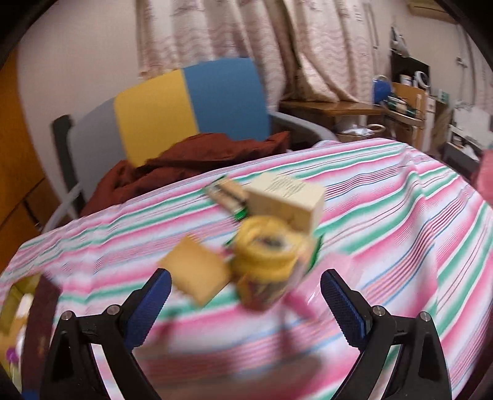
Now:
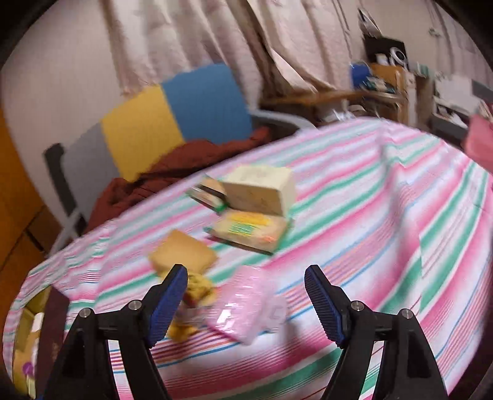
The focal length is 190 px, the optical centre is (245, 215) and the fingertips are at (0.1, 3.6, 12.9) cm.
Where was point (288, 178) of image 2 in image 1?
[320, 198]
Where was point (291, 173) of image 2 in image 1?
[323, 192]
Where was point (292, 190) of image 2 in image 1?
[321, 210]
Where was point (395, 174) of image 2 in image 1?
[418, 206]
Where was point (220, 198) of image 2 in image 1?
[241, 204]
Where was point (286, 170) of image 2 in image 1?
[318, 188]
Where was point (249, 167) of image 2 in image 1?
[275, 176]
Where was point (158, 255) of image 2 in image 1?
[166, 261]
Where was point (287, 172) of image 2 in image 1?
[320, 191]
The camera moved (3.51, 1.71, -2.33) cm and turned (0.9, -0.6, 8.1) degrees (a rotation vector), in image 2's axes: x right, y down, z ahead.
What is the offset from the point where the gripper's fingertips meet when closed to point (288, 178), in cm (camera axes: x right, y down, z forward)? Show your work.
Match in image 1: (320, 198)
Lens distortion: too large to triangulate
Estimated depth: about 24.3 cm
Right of the camera: about 5.7 cm
Down from the camera: about -4.9 cm
From the fingertips = (right, down, depth) - fingertips = (5.7, -4.9, 24.3) - (0.1, 3.6, 12.9) = (5.6, -8.5, 11.4) cm
Between the fingers? no
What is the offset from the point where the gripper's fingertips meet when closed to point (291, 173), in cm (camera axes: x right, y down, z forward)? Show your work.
Match in image 1: (323, 192)
Lens distortion: too large to triangulate
Estimated depth: about 24.6 cm
Right of the camera: about 6.2 cm
Down from the camera: about -5.7 cm
From the fingertips = (right, down, depth) - fingertips = (6.2, -5.7, 24.6) - (0.1, 3.6, 12.9) = (6.1, -9.3, 11.7) cm
Between the fingers? no
